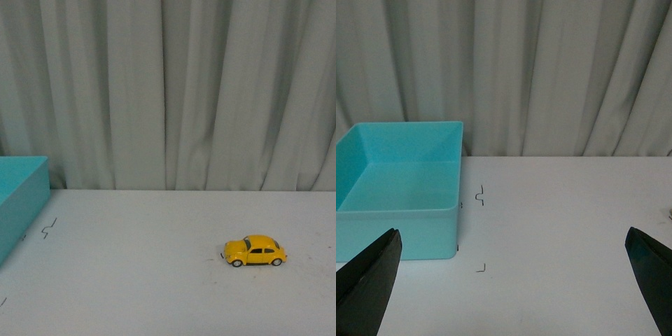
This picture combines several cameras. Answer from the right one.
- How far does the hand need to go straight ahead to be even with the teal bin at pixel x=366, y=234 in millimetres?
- 210 mm
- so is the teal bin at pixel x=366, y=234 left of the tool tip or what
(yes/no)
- Yes
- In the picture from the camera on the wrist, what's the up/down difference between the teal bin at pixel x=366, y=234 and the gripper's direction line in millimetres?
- Down by 196 mm
